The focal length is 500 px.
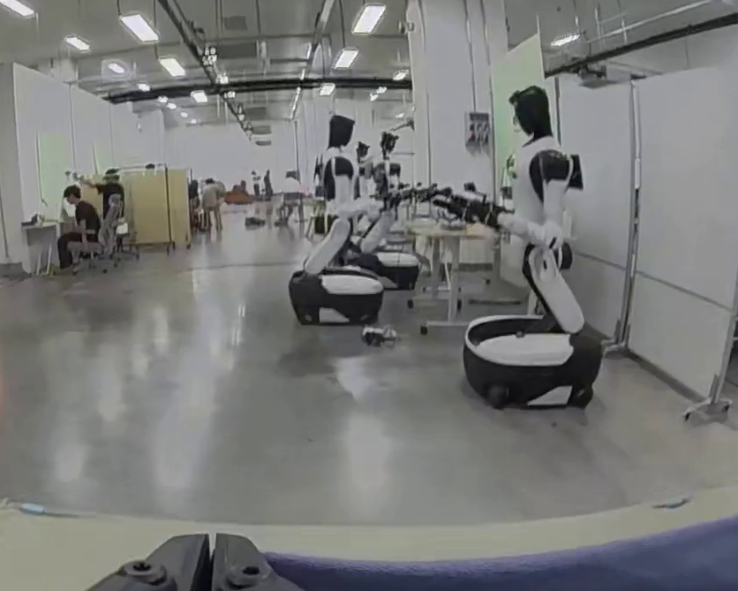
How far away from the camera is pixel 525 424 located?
93.50 inches

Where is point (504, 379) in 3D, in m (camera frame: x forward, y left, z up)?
(2.459, -0.685, -0.398)

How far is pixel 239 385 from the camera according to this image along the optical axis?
8.962ft

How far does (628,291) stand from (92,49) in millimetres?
8066

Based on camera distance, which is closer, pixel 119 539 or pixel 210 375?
pixel 119 539

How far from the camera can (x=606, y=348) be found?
3.356m

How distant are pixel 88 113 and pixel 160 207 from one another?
2.011m

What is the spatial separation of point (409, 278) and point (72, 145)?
5.723m

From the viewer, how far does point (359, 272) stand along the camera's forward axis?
4.024m

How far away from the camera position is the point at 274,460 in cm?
197.7

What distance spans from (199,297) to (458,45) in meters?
4.216

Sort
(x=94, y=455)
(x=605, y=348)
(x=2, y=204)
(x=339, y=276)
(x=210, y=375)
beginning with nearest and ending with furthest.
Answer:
1. (x=94, y=455)
2. (x=210, y=375)
3. (x=605, y=348)
4. (x=339, y=276)
5. (x=2, y=204)

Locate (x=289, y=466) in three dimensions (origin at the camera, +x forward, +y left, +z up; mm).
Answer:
(1943, 301, -694)

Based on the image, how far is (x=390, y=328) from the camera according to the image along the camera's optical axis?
3833 mm

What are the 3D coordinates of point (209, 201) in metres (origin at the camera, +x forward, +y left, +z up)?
(7.463, 2.425, 1.490)

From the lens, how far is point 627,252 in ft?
10.827

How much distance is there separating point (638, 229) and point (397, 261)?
7.975 feet

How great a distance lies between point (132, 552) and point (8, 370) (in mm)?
2737

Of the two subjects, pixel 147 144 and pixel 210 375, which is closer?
pixel 210 375

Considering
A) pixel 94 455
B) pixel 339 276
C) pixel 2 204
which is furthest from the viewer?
pixel 2 204

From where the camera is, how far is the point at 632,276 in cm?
326.1

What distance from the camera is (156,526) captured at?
0.821 meters

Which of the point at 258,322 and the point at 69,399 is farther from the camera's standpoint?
the point at 258,322
